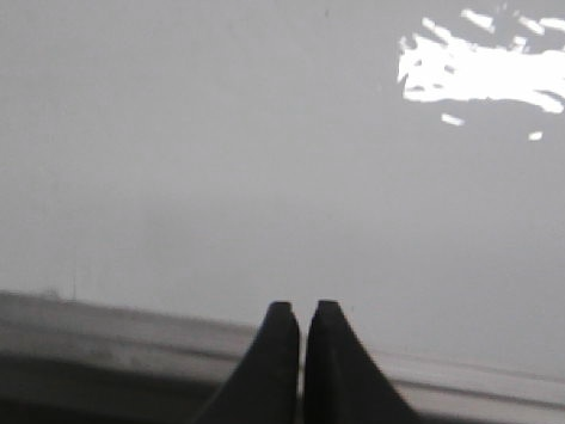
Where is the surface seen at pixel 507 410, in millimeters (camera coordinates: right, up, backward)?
(69, -61, -184)

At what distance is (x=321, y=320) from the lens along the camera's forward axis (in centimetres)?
10.3

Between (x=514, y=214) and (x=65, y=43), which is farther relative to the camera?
(x=65, y=43)

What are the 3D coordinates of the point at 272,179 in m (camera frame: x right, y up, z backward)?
(-0.003, 0.012, -0.209)

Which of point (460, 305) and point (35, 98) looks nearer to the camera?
point (460, 305)

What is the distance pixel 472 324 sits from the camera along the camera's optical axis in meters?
0.194

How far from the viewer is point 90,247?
8.29 inches

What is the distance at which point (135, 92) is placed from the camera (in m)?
0.220

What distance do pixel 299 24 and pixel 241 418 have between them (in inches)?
6.80

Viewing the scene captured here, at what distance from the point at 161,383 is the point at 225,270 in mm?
41

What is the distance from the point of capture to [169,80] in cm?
22.0

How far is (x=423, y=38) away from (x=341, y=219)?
7.4cm

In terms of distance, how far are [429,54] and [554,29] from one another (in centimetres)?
4.6

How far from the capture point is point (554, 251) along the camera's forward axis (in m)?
0.195

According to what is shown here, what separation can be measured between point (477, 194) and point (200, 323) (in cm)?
10.4

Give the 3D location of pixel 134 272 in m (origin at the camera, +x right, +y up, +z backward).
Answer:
(-0.051, -0.021, -0.208)

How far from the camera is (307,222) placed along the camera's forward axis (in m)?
0.205

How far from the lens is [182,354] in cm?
19.9

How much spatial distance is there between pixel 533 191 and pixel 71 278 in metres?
0.162

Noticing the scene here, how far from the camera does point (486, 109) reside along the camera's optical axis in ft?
0.676

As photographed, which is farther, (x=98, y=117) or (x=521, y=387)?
(x=98, y=117)
